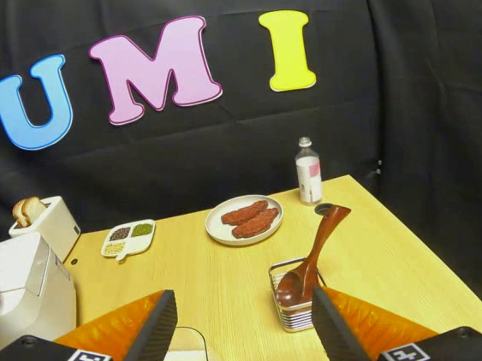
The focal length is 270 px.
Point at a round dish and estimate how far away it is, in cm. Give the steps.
Pixel: (217, 229)
Edge pixels: (205, 220), (282, 220)
Span in the image = 282 - 205 = 77 px
Real span: about 19.8 cm
Distance = focal length * real span / span in the image = 270 * 19.8 / 77 = 69.4 cm
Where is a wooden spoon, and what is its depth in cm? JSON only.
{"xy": [297, 283], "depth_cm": 36.9}
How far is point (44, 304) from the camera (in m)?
0.31
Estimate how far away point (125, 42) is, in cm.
66.3
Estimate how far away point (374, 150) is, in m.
0.97
